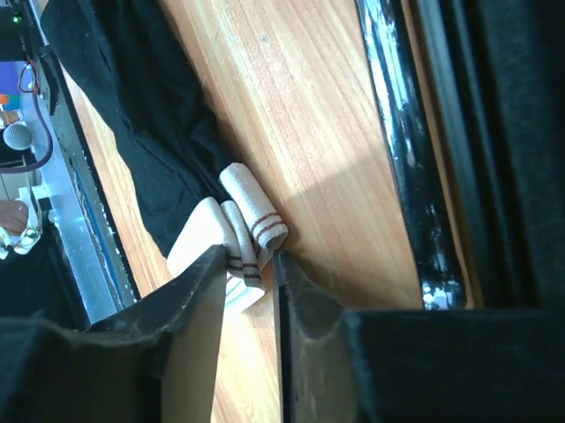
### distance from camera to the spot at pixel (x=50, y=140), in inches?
20.7 in

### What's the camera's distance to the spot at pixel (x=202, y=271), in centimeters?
11.4 cm

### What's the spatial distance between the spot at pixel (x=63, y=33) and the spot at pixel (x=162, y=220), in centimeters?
13.4 cm

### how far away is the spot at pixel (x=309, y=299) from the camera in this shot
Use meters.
0.091 m

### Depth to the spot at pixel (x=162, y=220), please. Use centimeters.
18.4 cm

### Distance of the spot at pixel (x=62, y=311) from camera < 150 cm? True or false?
True

